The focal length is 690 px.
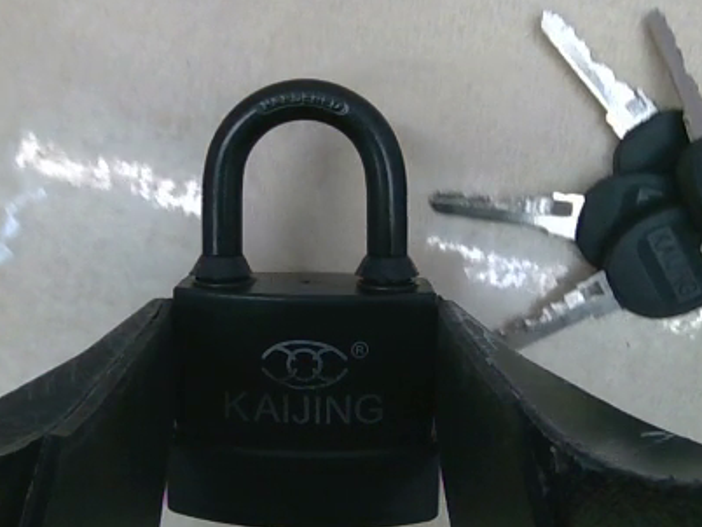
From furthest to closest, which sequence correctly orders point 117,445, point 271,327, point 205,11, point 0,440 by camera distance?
point 205,11 → point 271,327 → point 117,445 → point 0,440

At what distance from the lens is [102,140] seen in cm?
17.5

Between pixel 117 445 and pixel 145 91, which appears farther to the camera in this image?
pixel 145 91

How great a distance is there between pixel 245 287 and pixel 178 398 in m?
0.025

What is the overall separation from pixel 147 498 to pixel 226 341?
32 mm

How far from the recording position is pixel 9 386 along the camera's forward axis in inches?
7.04

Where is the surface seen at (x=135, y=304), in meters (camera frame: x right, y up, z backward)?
(-0.056, -0.011, -0.177)

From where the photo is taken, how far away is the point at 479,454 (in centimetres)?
10.6

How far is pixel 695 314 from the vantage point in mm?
177

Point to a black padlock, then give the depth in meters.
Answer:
(302, 398), 0.132 meters

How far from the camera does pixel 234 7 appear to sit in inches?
6.82

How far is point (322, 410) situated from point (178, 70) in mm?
97

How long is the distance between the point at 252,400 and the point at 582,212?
92 mm

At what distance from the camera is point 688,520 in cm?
5.1

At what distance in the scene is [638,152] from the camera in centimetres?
16.7

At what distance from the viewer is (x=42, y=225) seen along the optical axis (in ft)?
0.579

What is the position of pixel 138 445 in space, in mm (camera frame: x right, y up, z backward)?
(-33, -29, -107)

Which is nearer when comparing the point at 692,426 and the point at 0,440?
the point at 0,440
